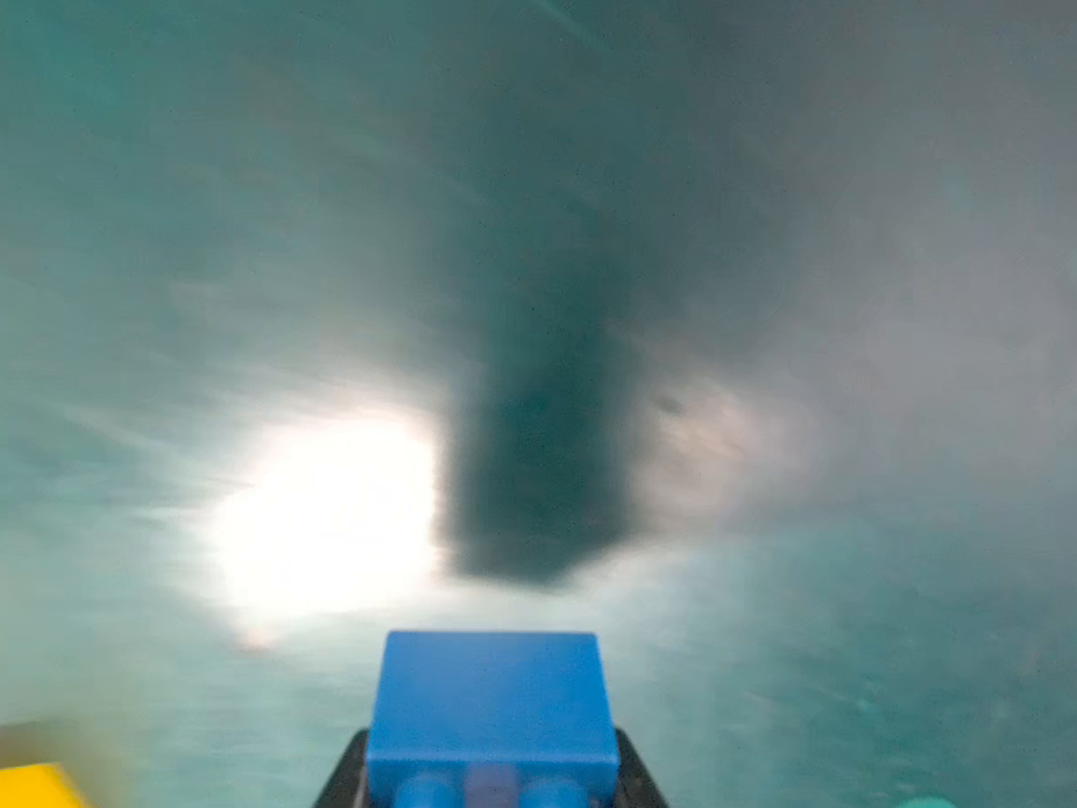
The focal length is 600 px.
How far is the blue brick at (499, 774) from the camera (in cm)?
7.3
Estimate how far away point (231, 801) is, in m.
0.161
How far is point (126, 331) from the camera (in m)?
0.108
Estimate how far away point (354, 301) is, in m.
0.103
